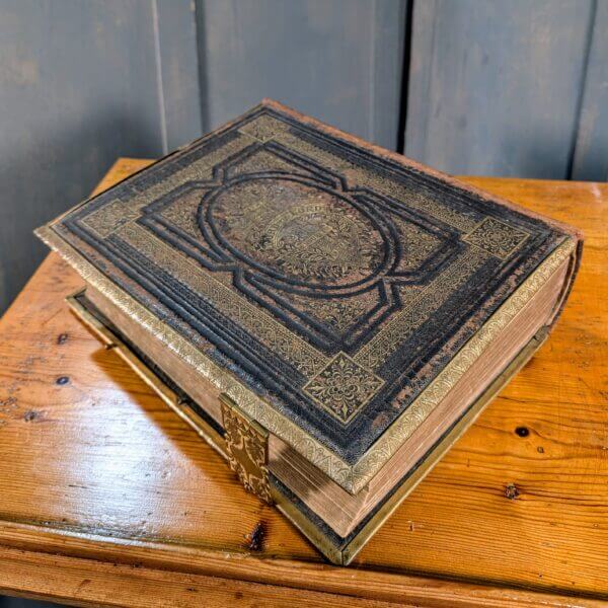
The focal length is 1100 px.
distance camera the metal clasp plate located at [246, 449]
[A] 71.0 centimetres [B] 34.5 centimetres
[A] 71.0 centimetres
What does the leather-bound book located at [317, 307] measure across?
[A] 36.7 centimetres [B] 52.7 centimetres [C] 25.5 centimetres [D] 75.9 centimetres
[C] 25.5 centimetres
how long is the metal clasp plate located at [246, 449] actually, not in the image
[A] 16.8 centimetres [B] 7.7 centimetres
[B] 7.7 centimetres
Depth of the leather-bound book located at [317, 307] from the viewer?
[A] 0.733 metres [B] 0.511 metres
[A] 0.733 metres
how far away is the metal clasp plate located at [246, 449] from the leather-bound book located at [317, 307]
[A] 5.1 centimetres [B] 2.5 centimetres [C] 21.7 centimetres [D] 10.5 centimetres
[D] 10.5 centimetres
